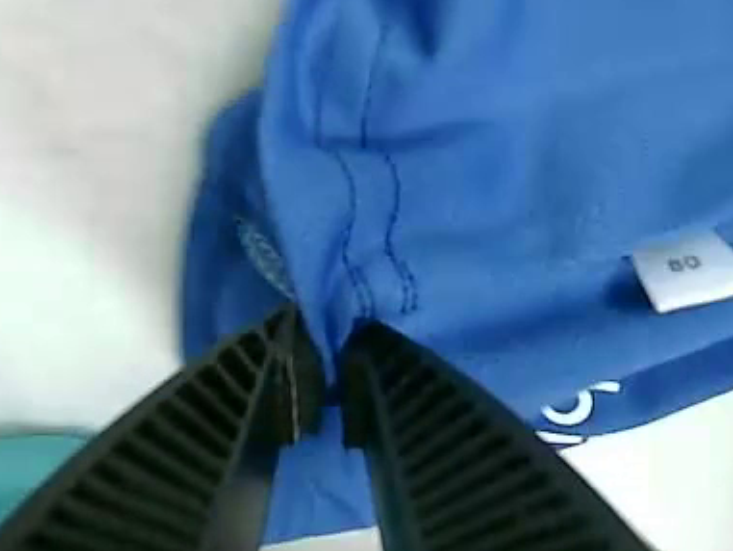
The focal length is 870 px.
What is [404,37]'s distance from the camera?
6.80 inches

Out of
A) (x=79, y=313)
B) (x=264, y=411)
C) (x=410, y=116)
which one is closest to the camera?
(x=264, y=411)

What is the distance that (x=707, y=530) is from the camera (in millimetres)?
265

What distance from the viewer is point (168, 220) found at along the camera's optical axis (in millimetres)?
213

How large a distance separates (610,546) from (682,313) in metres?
0.12

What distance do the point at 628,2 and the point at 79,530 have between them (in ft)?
0.47

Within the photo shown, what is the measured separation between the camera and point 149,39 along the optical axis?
7.44 inches

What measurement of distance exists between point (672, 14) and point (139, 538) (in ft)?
0.48

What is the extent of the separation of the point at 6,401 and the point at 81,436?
2.2 centimetres

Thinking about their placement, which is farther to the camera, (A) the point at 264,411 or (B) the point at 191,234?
(B) the point at 191,234

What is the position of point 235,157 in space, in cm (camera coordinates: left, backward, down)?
(2.9, -19.4, -2.7)

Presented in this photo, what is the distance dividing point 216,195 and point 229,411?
0.321ft

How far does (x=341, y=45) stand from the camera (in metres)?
0.17

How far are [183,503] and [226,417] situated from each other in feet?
0.05

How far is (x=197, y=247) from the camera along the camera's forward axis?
0.20m

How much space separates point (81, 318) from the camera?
0.23m

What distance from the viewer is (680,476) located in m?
0.26

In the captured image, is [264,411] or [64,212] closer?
[264,411]

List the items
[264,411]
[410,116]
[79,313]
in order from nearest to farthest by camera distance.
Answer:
[264,411]
[410,116]
[79,313]

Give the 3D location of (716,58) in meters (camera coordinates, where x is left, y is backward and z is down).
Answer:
(-0.075, -0.183, -0.046)

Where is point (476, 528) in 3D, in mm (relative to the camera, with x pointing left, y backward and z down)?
(-11, -91, 26)

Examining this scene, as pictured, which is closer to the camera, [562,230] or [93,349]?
[562,230]

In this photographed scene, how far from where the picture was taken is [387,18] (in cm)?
17.2
